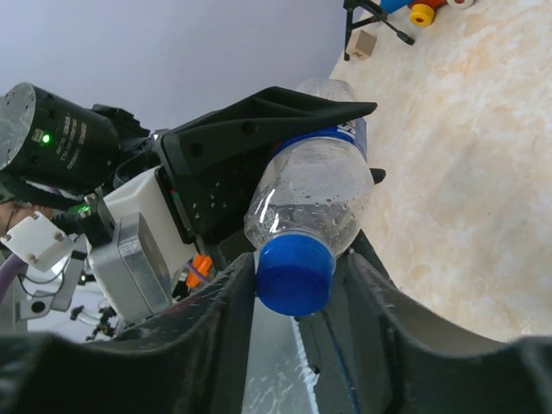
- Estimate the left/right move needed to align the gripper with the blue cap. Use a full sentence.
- In the left-right direction, the blue cap is displaced from the claw by 0.3cm left.
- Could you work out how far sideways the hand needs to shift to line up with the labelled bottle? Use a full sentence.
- The off-center distance of the labelled bottle from the gripper centerline is 0.5cm right.
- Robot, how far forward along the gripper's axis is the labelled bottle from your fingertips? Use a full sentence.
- Only counting the approach direction, the labelled bottle is forward of the fingertip plane by 4.1cm.
